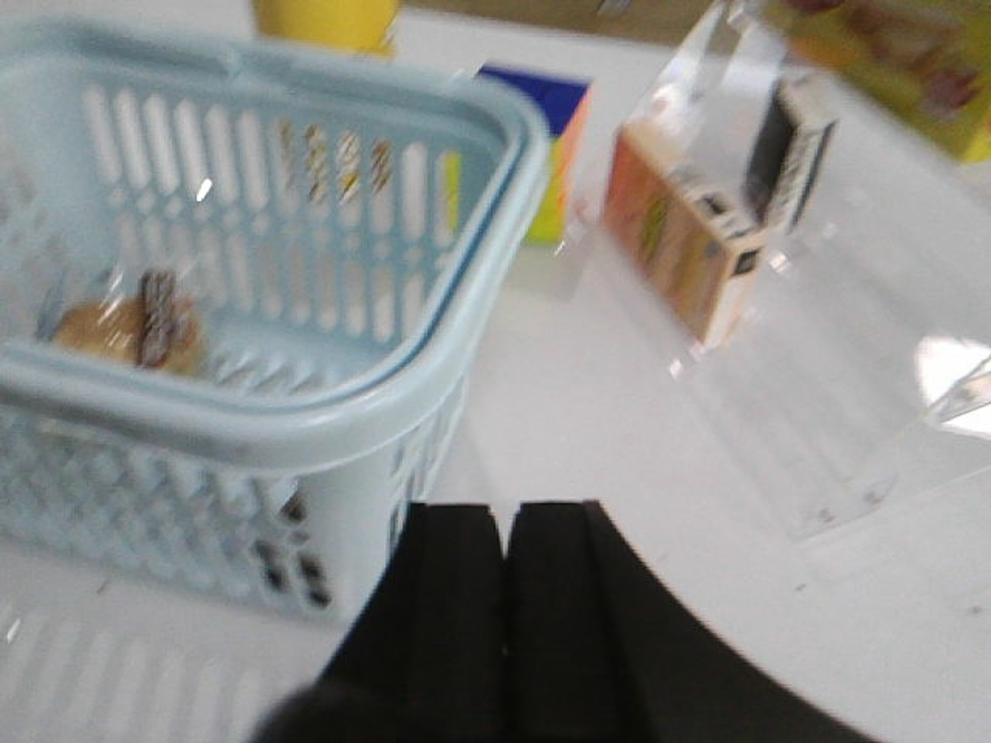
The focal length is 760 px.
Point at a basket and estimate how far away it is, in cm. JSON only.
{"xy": [310, 409], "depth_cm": 22.8}
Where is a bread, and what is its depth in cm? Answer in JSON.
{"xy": [109, 330], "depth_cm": 43.7}
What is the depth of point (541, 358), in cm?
51.0
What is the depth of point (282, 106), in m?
0.40
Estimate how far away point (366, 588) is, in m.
0.35
